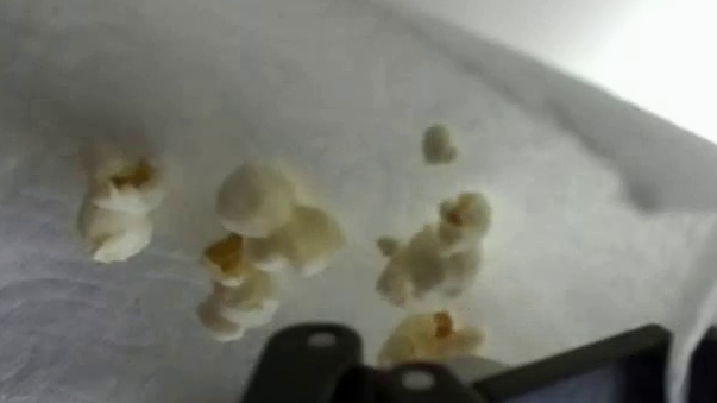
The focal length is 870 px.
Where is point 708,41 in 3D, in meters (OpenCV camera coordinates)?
(0.064, -0.030, 0.154)

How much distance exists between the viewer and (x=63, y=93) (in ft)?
0.588

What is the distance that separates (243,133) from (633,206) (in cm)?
8.0

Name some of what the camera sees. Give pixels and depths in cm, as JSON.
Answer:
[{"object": "napkin", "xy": [0, 283], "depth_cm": 20.8}]

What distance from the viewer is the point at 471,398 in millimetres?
114

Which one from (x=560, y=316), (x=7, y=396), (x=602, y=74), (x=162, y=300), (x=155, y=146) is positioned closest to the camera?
(x=560, y=316)

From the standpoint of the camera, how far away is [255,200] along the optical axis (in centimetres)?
18.3

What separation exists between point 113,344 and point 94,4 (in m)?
0.084

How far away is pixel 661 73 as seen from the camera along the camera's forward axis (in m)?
0.159

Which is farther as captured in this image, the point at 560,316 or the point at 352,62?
the point at 352,62

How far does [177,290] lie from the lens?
0.666 ft

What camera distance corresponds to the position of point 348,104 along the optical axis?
0.172m

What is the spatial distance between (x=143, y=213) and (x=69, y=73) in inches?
1.26

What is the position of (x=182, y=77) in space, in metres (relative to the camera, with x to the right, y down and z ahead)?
(-0.033, -0.023, 0.174)

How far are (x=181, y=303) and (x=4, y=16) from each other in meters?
0.070

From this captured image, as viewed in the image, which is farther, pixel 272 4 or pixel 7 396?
pixel 7 396

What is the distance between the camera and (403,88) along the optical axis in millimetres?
169

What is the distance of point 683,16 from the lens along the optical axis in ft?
0.501
